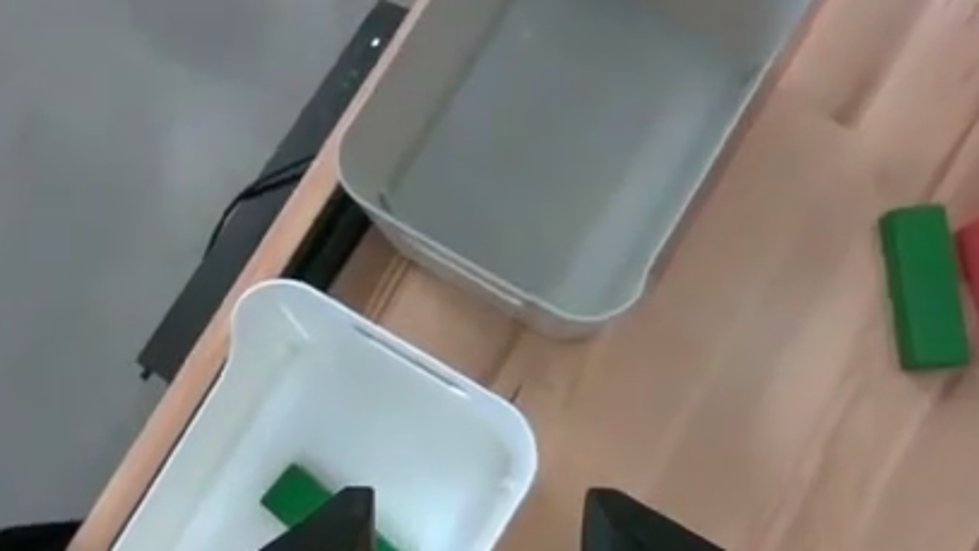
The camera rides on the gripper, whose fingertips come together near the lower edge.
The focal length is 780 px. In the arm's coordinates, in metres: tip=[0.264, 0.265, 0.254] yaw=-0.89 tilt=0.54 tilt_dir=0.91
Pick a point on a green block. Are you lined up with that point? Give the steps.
Green block: pixel (294, 496)
Where the gripper would land: (522, 531)
Error right in the picture: about -0.105 m
Error up in the picture: about 0.016 m
Picture right, in the arm's axes = (cos(yaw), sin(yaw)) = (cos(-0.89), sin(-0.89)) = (0.629, -0.777)
Picture up, in the arm's axes = (-sin(yaw), cos(yaw)) = (0.777, 0.629)
Move = error right * picture right + error up * picture up = -0.105 * (0.629, -0.777) + 0.016 * (0.777, 0.629) = (-0.054, 0.092) m
Goal = tip + move = (0.264, 0.265) + (-0.054, 0.092) = (0.210, 0.357) m
Length of the move = sqrt((-0.054)^2 + 0.092^2) = 0.107 m
Lined up (within 0.02 m)? 0.107 >= 0.02, so no
